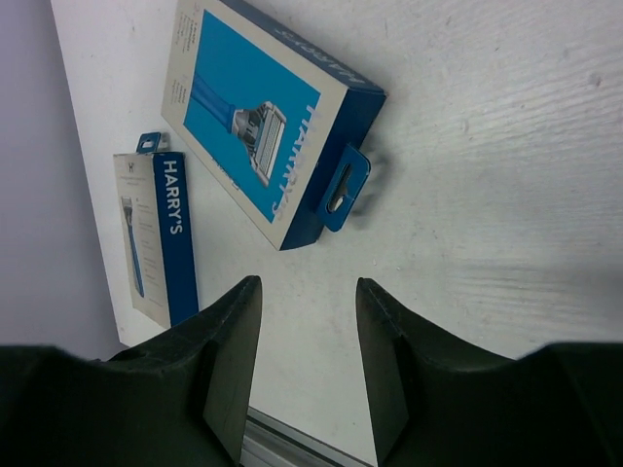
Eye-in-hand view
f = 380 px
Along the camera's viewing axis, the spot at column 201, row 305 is 42 cm out.
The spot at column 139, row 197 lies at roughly 40 cm from the camera.
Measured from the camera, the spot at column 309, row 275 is 28 cm away.
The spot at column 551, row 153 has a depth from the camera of 16 cm.
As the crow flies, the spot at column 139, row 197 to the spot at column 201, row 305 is 13 cm.
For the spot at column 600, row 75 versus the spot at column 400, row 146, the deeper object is the spot at column 400, row 146.
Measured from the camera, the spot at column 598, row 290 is 16 cm away.
